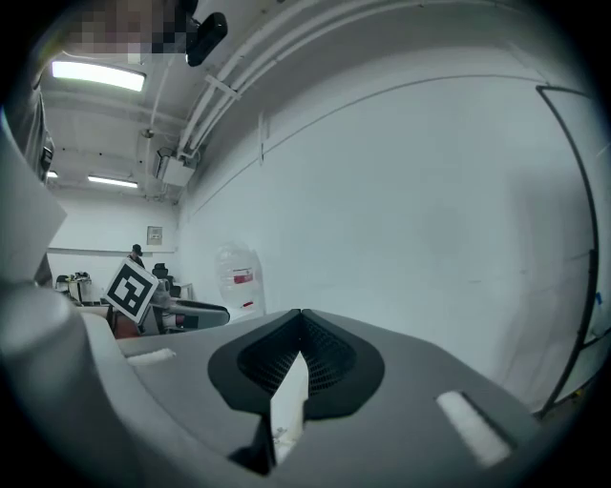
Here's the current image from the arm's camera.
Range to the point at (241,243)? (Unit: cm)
105 centimeters
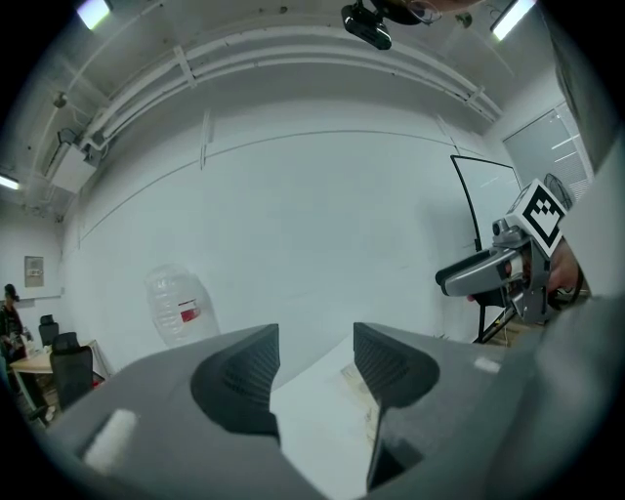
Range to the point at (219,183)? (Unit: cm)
82 centimeters
